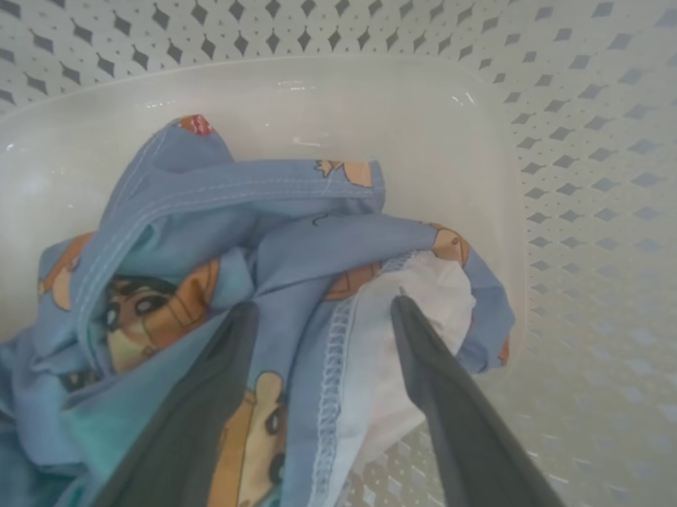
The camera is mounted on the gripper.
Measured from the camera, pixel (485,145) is 18.3 centimeters away.
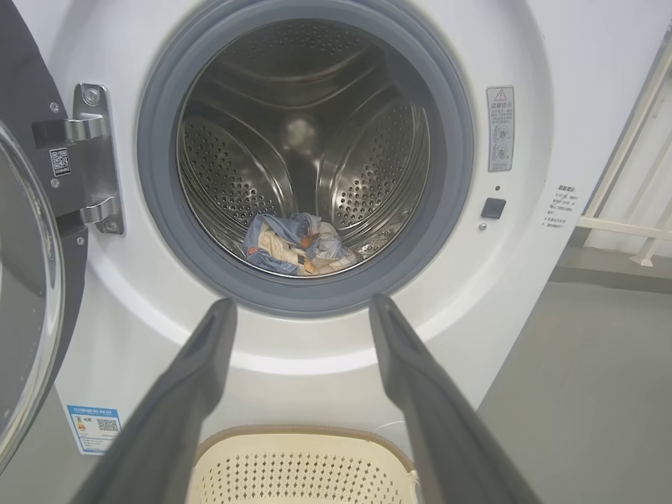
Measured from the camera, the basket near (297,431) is 44.0 centimeters away.
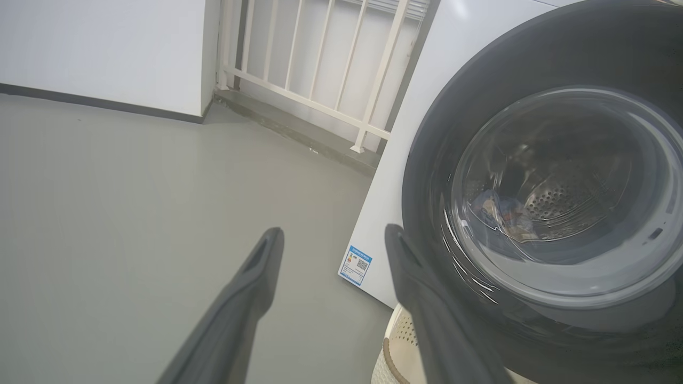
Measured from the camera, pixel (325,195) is 108.4 centimeters away.
